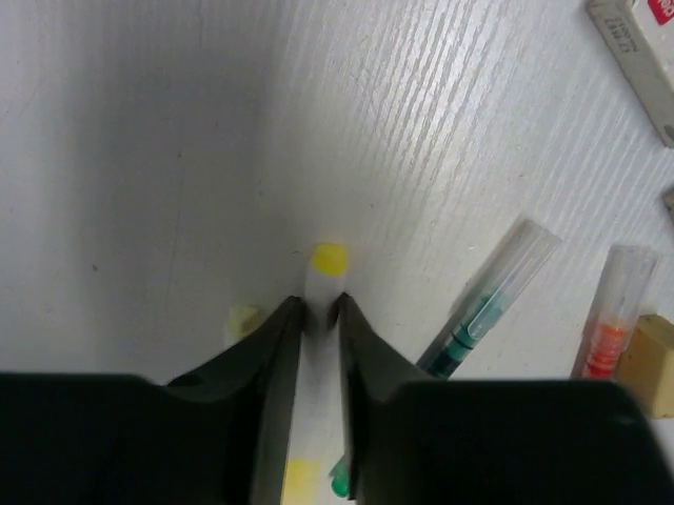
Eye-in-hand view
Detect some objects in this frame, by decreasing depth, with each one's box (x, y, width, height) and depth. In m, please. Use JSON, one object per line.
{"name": "pale yellow object", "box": [281, 459, 38, 46], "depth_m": 0.185}
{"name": "teal pen with clear cap", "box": [330, 220, 230, 278], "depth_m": 0.145}
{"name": "pale yellow object", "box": [310, 243, 39, 34], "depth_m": 0.141}

